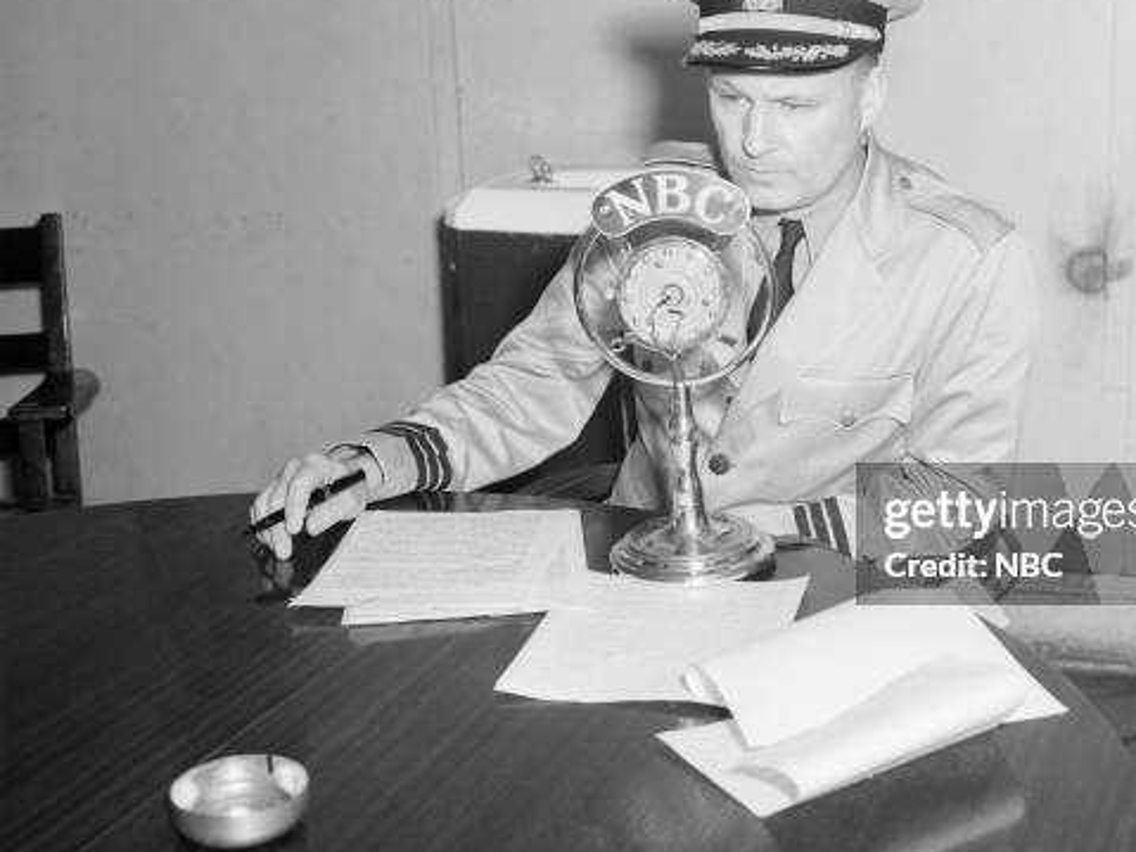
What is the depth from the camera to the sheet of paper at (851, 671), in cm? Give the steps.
Opposite edges: (687, 688), (1014, 657)
Physical span parallel to the image plane ≈ 25.8 cm
Apparent span = √((1014 - 687)² + (688 - 657)²) = 328 px
Focal length ≈ 1670 px
Distance from the camera = focal length × physical span / apparent span = 1670 × 25.8 / 328 = 131.4 cm
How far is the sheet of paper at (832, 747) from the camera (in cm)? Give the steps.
Opposite edges: (694, 771), (1028, 684)
Physical span parallel to the image plane ≈ 25.1 cm
Apparent span = √((1028 - 694)² + (771 - 684)²) = 345 px
Distance from the camera = focal length × physical span / apparent span = 1670 × 25.1 / 345 = 121.5 cm
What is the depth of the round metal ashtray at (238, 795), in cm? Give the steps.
Opposite edges: (167, 801), (308, 801)
Physical span parallel to the image plane ≈ 9.7 cm
Apparent span = 308 - 167 = 141 px
Distance from the camera = focal length × physical span / apparent span = 1670 × 9.7 / 141 = 114.9 cm
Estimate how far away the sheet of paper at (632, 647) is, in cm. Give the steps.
Opposite edges: (494, 688), (806, 579)
Physical span parallel to the image plane ≈ 29.0 cm
Apparent span = √((806 - 494)² + (688 - 579)²) = 330 px
Distance from the camera = focal length × physical span / apparent span = 1670 × 29.0 / 330 = 146.8 cm
